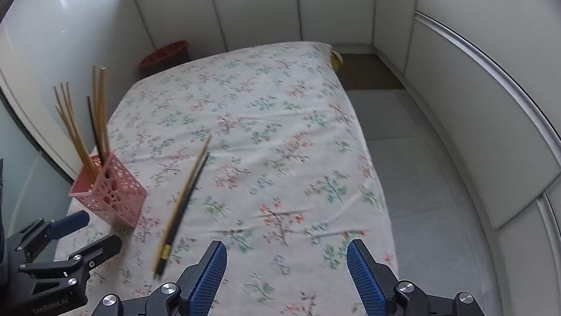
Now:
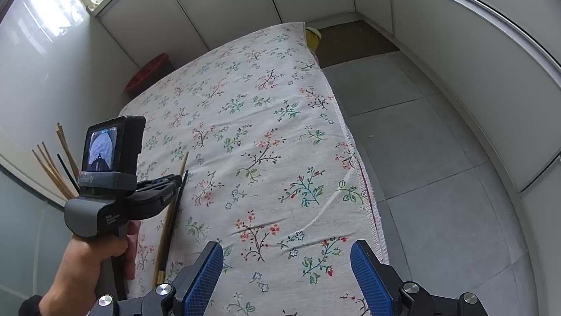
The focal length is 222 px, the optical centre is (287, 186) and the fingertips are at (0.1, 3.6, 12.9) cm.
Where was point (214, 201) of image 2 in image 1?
[238, 185]
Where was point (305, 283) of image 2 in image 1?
[325, 268]
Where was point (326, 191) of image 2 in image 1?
[349, 192]
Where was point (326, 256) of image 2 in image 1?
[346, 246]
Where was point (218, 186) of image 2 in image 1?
[244, 172]
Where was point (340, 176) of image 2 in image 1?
[361, 182]
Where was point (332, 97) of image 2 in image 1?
[354, 117]
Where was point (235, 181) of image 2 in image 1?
[262, 170]
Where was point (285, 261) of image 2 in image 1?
[307, 247]
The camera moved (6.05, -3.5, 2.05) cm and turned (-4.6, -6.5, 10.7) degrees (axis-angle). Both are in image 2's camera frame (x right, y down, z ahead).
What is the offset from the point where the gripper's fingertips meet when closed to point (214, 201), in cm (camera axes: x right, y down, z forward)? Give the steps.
Same point in image 1: (238, 185)
Lens distortion: small
Without the rotation = (238, 185) rotated by (4.6, 6.5, -10.7) degrees = (263, 174)
Disparity in x = 263 - 214 = 49 px
Pixels from centre = 263 - 287 = -24 px
Depth = (focal length * move right - pixels from centre * move ahead) / disparity = (222 * 6.05 - (-24) * 2.05) / 49 = (1343.1 - (-49.2)) / 49 = 1392.3 / 49 = 28.4 cm
Right of the camera: about -9.7 cm
Down from the camera: about 2.1 cm
Offset = (right, down, depth) - fingertips = (-9.7, 2.1, 28.4) - (0.1, 3.6, 12.9) = (-9.8, -1.5, 15.5) cm
Between the fingers? no
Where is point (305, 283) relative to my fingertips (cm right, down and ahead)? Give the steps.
Same point in image 1: (325, 268)
Lens distortion: small
Without the rotation = (325, 268) rotated by (4.6, 6.5, -10.7) degrees = (363, 240)
Disparity in x = 363 - 305 = 58 px
Pixels from centre = 363 - 287 = 76 px
Depth = (focal length * move right - pixels from centre * move ahead) / disparity = (222 * 6.05 - 76 * 2.05) / 58 = (1343.1 - 155.8) / 58 = 1187.3 / 58 = 20.5 cm
Right of the camera: about 1.7 cm
Down from the camera: about 9.6 cm
Offset = (right, down, depth) - fingertips = (1.7, 9.6, 20.5) - (0.1, 3.6, 12.9) = (1.6, 6.0, 7.6) cm
Between the fingers? no
